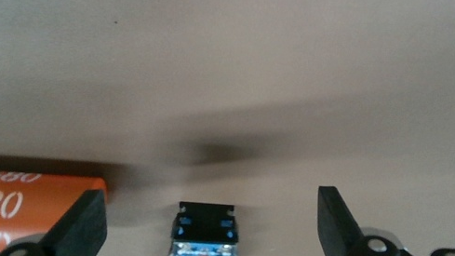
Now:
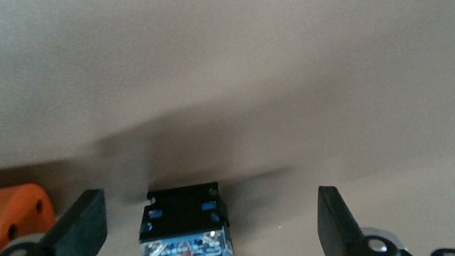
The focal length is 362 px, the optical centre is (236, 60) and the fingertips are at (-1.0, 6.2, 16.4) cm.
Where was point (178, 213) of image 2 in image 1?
[202, 224]
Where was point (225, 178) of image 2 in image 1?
[241, 203]
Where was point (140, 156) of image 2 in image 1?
[182, 174]
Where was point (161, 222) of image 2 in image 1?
[189, 228]
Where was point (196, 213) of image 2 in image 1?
[216, 228]
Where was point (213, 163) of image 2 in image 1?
[235, 190]
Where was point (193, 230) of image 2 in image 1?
[212, 240]
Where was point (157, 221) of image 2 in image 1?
[186, 227]
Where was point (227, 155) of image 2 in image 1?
[245, 185]
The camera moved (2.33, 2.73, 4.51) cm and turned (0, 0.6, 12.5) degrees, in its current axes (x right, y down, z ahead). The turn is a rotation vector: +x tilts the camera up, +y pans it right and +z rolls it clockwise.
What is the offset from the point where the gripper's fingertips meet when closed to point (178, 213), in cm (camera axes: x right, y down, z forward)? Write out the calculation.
In image 1: (202, 224)
Lens distortion: small
Without the rotation = (202, 224) rotated by (0, -0.6, -12.5) degrees = (235, 228)
Disparity in x = 235 − 178 = 57 px
Pixels from centre = 235 − 236 = -1 px
Depth = (focal length × move right − pixels from centre × move ahead) ÷ disparity = (362 × 2.33 − (-1) × 4.51) ÷ 57 = (843.46 − (-4.51)) ÷ 57 = 847.97 ÷ 57 = 14.9 cm
Right of the camera = (x − centre x) × depth ÷ focal length = (178 − 236) × 14.9 ÷ 362 = -2.4 cm
Down from the camera = (y − centre y) × depth ÷ focal length = (213 − 60) × 14.9 ÷ 362 = 6.3 cm
From the fingertips = (right, down, depth) − fingertips = (-2.4, 6.3, 14.9) − (-1.0, 6.2, 16.4) = (-1.4, 0.1, -1.5) cm
Would closing now pinch that exact spot? yes
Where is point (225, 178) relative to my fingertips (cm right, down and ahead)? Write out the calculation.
In image 1: (241, 203)
Lens distortion: small
Without the rotation = (241, 203) rotated by (0, -0.6, -12.5) degrees = (268, 199)
Disparity in x = 268 − 225 = 43 px
Pixels from centre = 268 − 236 = 32 px
Depth = (focal length × move right − pixels from centre × move ahead) ÷ disparity = (362 × 2.33 − 32 × 4.51) ÷ 43 = (843.46 − 144.32) ÷ 43 = 699.14 ÷ 43 = 16.3 cm
Right of the camera = (x − centre x) × depth ÷ focal length = (225 − 236) × 16.3 ÷ 362 = -0.5 cm
Down from the camera = (y − centre y) × depth ÷ focal length = (178 − 60) × 16.3 ÷ 362 = 5.3 cm
From the fingertips = (right, down, depth) − fingertips = (-0.5, 5.3, 16.3) − (-1.0, 6.2, 16.4) = (0.5, -0.9, -0.1) cm
Would closing now pinch that exact spot? yes
